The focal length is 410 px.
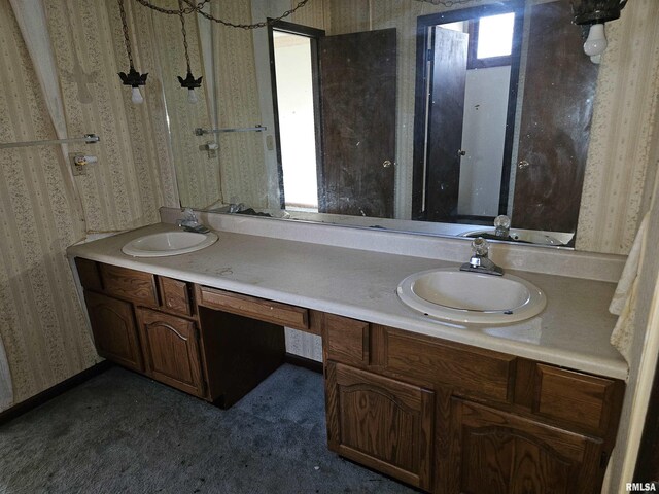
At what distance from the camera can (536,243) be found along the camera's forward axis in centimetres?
147

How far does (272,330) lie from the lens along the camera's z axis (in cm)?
224

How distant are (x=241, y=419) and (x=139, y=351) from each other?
608 millimetres

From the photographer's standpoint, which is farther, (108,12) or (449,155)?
(108,12)

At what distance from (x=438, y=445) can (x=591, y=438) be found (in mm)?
431

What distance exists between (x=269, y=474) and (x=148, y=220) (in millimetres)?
1558

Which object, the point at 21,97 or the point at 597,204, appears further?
the point at 21,97

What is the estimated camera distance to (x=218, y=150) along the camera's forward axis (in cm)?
226

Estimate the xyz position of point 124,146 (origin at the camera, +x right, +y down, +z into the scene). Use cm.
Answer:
(-111, -54, 221)

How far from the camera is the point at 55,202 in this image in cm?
196

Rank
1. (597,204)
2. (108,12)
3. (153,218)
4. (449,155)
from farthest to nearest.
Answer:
(153,218) > (108,12) > (449,155) > (597,204)

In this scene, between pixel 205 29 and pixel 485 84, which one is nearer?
pixel 485 84

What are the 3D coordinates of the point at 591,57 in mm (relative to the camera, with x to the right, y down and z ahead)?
(801, -581, 1254)

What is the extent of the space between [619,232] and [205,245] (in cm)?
165

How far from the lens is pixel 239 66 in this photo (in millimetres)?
2074

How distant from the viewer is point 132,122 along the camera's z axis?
225 centimetres

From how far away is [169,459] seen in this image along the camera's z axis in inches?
66.6

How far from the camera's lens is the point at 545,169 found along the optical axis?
4.62 ft

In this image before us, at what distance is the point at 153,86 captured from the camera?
2.26 m

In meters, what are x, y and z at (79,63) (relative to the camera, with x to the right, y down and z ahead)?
(-1.20, -0.88, 1.97)

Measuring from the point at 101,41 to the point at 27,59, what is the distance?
1.22ft

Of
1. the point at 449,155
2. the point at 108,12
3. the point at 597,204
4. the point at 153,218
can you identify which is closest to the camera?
the point at 597,204

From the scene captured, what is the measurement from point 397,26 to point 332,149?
1.81ft
